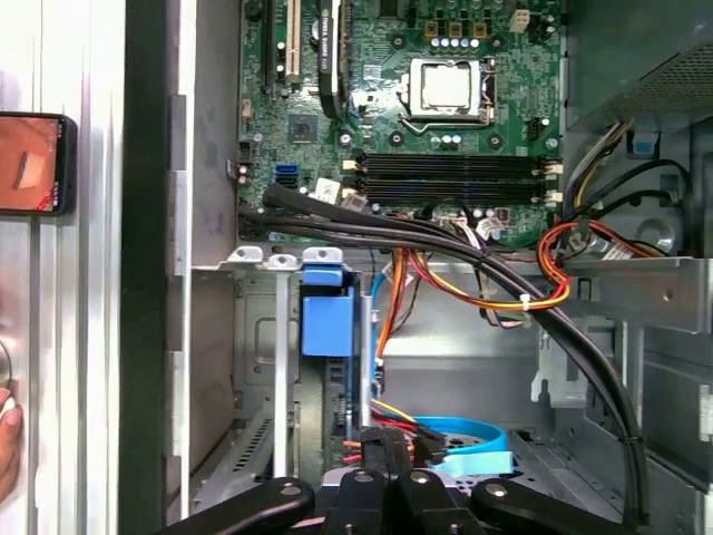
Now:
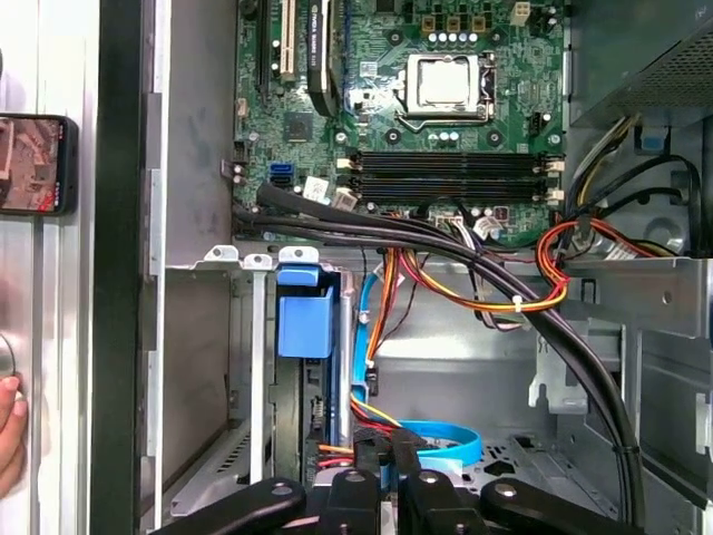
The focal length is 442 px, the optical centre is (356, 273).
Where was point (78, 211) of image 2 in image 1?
[77, 211]
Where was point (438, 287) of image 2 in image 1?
[447, 286]
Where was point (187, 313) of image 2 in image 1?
[198, 314]
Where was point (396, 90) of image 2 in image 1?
[399, 93]
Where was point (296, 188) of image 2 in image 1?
[302, 189]
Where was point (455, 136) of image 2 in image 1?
[457, 139]
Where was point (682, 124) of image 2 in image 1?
[671, 130]
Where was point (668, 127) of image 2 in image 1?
[658, 133]
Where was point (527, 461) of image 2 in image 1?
[530, 455]
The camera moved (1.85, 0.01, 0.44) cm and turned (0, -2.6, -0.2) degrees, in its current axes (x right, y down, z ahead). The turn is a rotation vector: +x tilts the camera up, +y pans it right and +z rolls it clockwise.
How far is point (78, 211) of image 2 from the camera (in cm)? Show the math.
In image 1: (77, 211)
Lens distortion: small
With the camera's turn undone = (77, 211) rotated by (0, 2.6, 0.2) degrees = (104, 212)
Disparity in x = 104 − 78 = 26 px
Pixels from centre = 104 − 356 = -252 px
Depth = (focal length × move right − pixels from centre × move ahead) ÷ disparity = (442 × 1.85 − (-252) × 0.44) ÷ 26 = (817.7 − (-110.88)) ÷ 26 = 928.58 ÷ 26 = 35.7 cm
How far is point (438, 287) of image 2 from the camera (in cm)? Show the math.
In image 1: (447, 286)
Lens distortion: small
With the camera's turn undone = (447, 286) rotated by (0, 2.6, 0.2) degrees = (468, 286)
Disparity in x = 468 − 438 = 30 px
Pixels from centre = 468 − 356 = 112 px
Depth = (focal length × move right − pixels from centre × move ahead) ÷ disparity = (442 × 1.85 − 112 × 0.44) ÷ 30 = (817.7 − 49.28) ÷ 30 = 768.42 ÷ 30 = 25.6 cm
